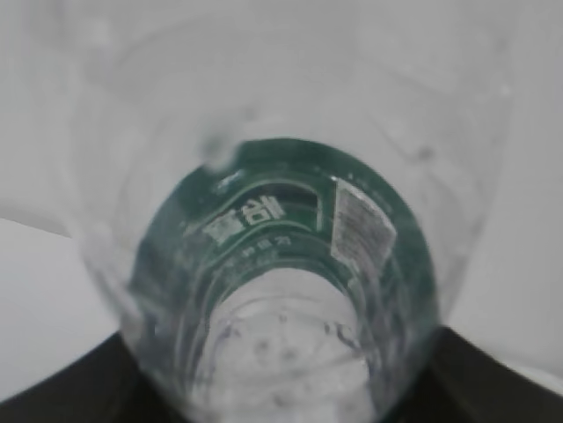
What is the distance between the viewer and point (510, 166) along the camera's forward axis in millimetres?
372

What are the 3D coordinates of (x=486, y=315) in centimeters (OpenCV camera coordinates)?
(18.7, 11.0, 40.1)

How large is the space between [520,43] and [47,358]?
1.354ft

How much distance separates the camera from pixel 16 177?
1.192ft

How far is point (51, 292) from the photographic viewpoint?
327mm

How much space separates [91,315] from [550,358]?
39.3 cm

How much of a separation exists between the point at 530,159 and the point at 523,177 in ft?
0.054

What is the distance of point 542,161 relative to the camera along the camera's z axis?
369mm

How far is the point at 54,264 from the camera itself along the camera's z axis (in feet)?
1.151

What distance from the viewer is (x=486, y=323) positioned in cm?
40.2

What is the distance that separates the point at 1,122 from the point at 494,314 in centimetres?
46.0

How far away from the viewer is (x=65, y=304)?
0.320 m

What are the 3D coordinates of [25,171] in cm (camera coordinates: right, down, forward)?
(-21.5, -2.0, 36.3)

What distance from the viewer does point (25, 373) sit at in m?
0.260

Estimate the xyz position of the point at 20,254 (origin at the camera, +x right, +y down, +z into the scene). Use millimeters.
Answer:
(-212, 47, 351)

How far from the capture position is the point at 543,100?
14.01 inches
